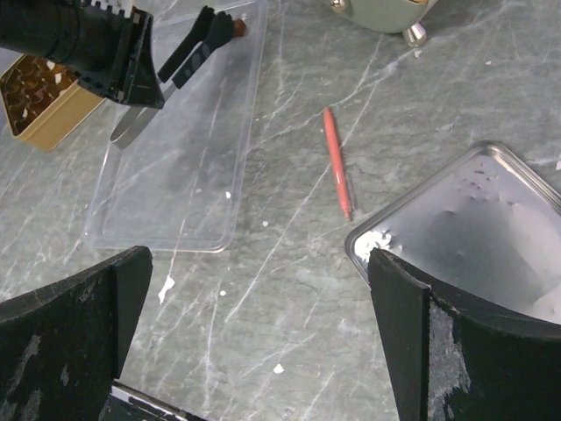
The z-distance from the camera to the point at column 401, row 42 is 0.455 m.
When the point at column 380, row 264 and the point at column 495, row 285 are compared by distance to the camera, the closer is the point at column 380, row 264.
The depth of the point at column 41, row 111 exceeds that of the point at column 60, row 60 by 0.264 m.
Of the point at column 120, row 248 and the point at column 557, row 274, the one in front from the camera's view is the point at column 557, row 274.
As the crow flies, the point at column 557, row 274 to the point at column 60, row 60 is 0.491 m.
